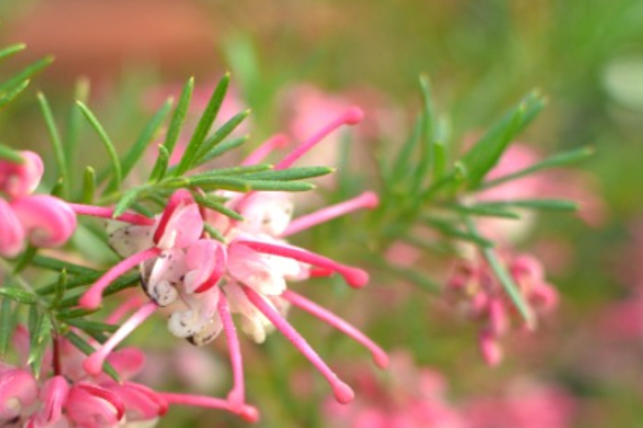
- Could a parallel gripper set to 2 centimeters close around the pink flower seen at 229,268? Reply YES or NO.
- NO
- Give the depth of the green leaf seen at 204,126 relative to the camera. Give it in centimetres. Answer in a sentence.
- The green leaf seen at 204,126 sits about 17.6 centimeters away.
